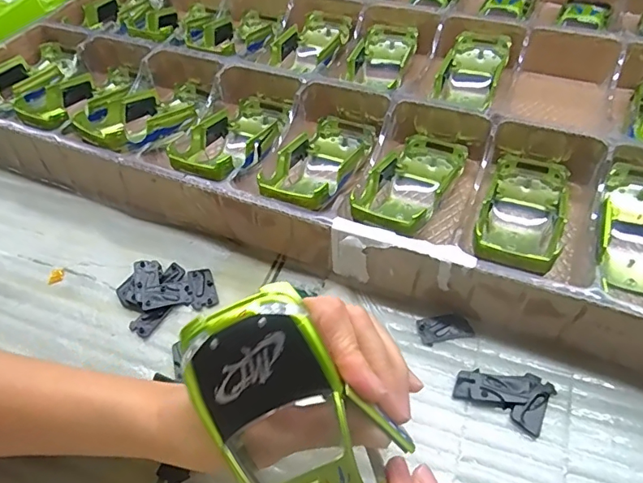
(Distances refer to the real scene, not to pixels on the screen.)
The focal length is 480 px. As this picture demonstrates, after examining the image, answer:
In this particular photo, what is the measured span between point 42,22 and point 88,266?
1.027ft

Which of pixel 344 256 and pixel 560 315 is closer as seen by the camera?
pixel 560 315

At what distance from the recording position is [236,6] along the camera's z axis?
557mm

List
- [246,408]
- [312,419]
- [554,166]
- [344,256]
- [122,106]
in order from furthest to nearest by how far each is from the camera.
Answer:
1. [122,106]
2. [554,166]
3. [344,256]
4. [312,419]
5. [246,408]

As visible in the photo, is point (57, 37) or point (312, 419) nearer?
point (312, 419)

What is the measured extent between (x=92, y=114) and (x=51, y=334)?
7.90 inches

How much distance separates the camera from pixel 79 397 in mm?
233

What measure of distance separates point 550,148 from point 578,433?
21.1 centimetres

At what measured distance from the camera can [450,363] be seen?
0.300 metres

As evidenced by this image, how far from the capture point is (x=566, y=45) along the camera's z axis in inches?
17.95

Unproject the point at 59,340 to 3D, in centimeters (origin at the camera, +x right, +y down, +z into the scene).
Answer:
(-18.0, 6.8, 32.7)

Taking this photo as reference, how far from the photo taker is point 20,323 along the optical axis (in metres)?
0.336

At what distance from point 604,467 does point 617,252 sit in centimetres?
14.8

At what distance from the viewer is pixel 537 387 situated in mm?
283

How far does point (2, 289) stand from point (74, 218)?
0.077m

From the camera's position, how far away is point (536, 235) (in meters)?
0.349

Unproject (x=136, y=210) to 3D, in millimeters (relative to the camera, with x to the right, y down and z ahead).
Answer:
(-150, -25, 390)

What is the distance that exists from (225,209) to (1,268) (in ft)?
0.582

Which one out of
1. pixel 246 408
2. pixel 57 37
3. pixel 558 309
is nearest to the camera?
pixel 246 408

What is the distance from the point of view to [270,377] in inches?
6.69

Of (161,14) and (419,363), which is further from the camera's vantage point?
(161,14)

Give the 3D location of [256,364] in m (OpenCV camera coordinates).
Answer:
(-0.023, 0.044, 0.169)

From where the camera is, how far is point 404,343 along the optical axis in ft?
1.015
